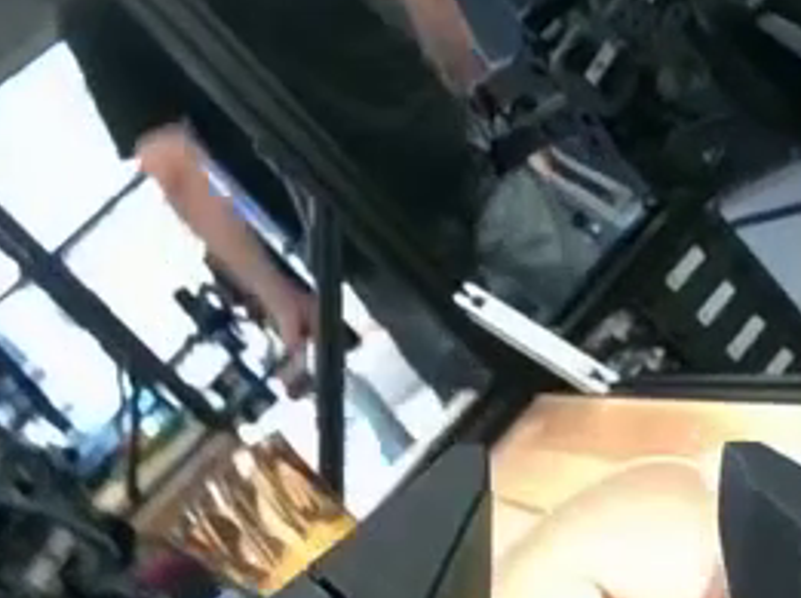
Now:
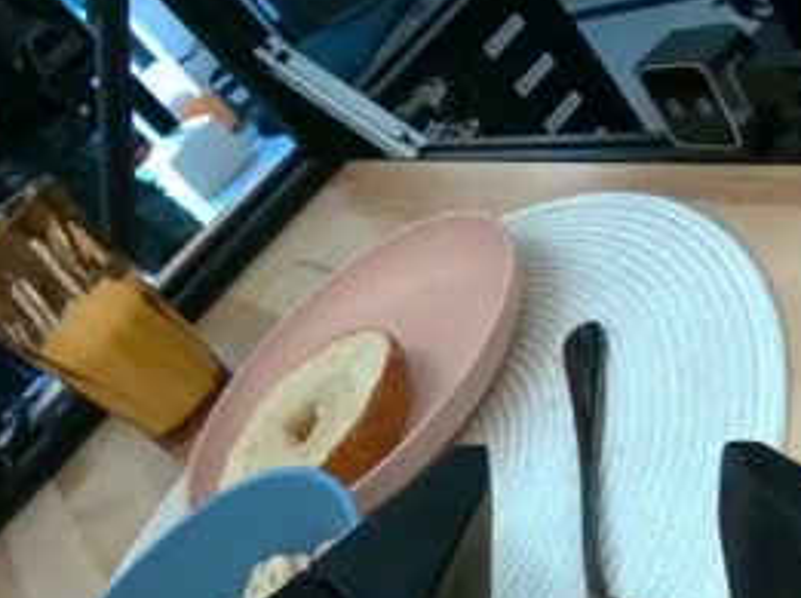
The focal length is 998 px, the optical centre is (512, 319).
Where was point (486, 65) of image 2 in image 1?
[668, 297]
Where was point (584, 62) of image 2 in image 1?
[764, 288]
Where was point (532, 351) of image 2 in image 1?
out of view
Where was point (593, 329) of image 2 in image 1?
out of view
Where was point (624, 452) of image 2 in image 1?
out of view
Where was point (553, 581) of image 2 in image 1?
out of view
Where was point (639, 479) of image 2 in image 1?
out of view
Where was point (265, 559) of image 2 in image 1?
out of view
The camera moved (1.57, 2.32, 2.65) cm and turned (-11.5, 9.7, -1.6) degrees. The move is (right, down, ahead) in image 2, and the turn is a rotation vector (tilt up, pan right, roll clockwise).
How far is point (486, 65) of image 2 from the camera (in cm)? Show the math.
In image 1: (668, 297)
Lens distortion: small
With the camera's turn undone = (668, 297) rotated by (11.5, -9.7, 1.6) degrees = (502, 96)
Shift in y = 96 - 65 = 31 px
Pixels from centre = 96 - 319 = -223 px
Depth = (focal length · move down - pixels from centre · move ahead) / shift = (998 · 2.32 - (-223) · 2.65) / 31 = (2315.36 - (-590.95)) / 31 = 2906.31 / 31 = 93.8 cm
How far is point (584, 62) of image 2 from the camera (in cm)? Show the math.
In image 1: (764, 288)
Lens distortion: small
With the camera's turn undone = (764, 288) rotated by (11.5, -9.7, 1.6) degrees = (597, 92)
Shift in y = 92 - 62 = 30 px
Pixels from centre = 92 - 319 = -227 px
Depth = (focal length · move down - pixels from centre · move ahead) / shift = (998 · 2.32 - (-227) · 2.65) / 30 = (2315.36 - (-601.55)) / 30 = 2916.91 / 30 = 97.2 cm
